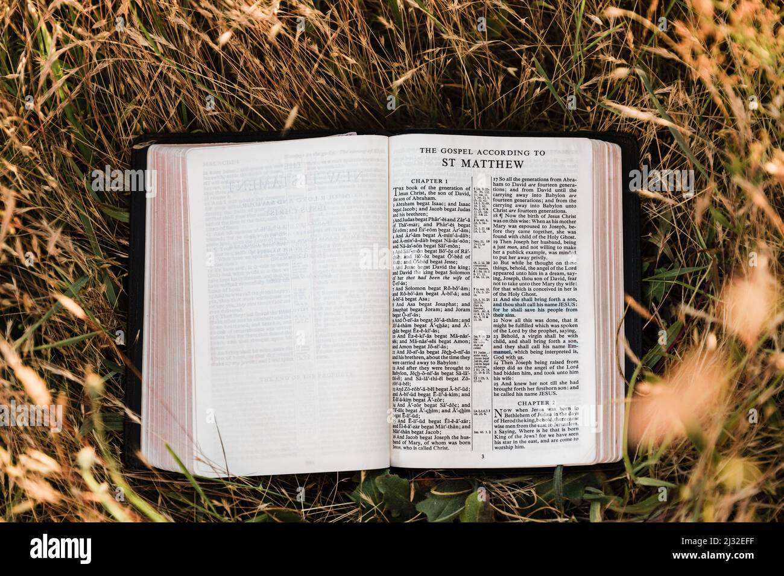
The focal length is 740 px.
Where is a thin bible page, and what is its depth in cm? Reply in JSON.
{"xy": [290, 305], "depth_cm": 45.2}
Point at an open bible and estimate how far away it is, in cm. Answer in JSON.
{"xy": [380, 299], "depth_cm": 44.9}
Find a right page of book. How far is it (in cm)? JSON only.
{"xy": [493, 301], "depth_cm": 45.4}
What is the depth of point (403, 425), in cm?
44.9
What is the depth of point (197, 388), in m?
0.45
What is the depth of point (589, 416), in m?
0.46
